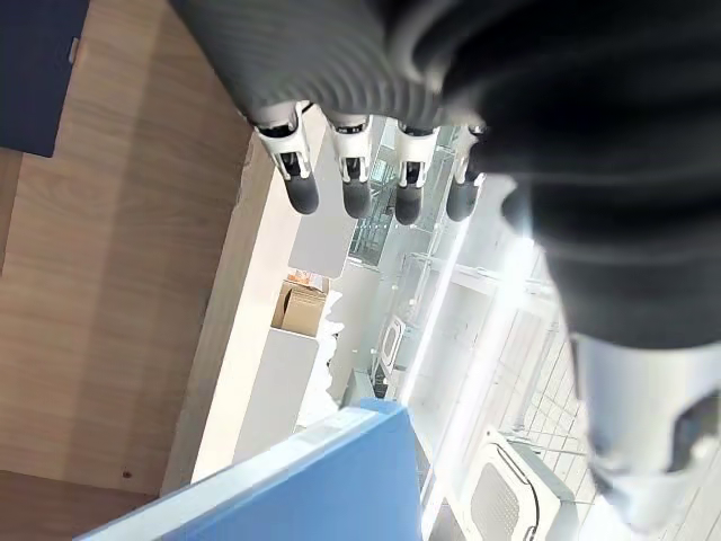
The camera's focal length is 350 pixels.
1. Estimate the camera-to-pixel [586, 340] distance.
approx. 71 mm
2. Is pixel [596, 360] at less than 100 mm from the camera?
yes
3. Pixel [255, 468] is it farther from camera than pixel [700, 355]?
yes
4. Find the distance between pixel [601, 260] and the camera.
approx. 60 mm
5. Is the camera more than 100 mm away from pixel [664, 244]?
no
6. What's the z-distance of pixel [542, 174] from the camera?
approx. 58 mm
